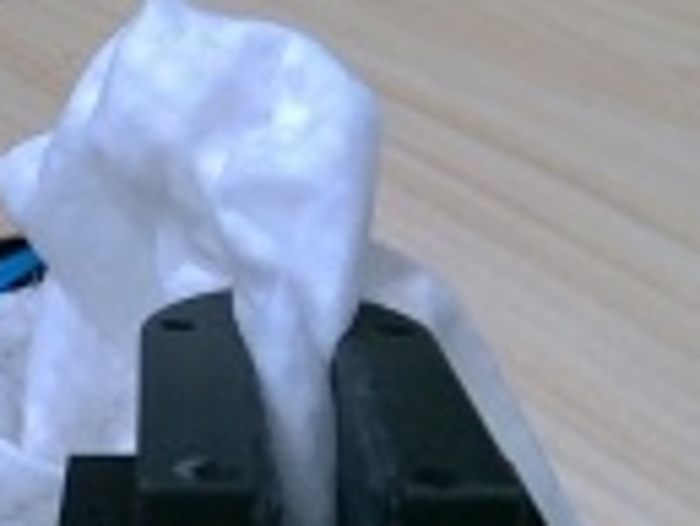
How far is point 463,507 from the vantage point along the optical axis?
74 millimetres

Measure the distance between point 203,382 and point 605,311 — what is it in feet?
0.513

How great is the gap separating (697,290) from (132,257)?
15.0 cm

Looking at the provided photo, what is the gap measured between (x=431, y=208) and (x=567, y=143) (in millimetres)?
37

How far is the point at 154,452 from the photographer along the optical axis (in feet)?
0.247

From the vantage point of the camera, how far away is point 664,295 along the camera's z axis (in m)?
0.234

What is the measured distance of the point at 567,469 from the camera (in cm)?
20.3

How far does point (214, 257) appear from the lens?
10.5 cm

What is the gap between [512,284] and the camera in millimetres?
237

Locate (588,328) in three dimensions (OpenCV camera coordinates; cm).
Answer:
(4.3, 1.2, 22.8)

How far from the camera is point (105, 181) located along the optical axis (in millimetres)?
115

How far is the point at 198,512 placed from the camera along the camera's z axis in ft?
0.236

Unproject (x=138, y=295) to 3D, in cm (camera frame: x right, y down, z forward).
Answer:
(-2.0, 0.3, 11.1)
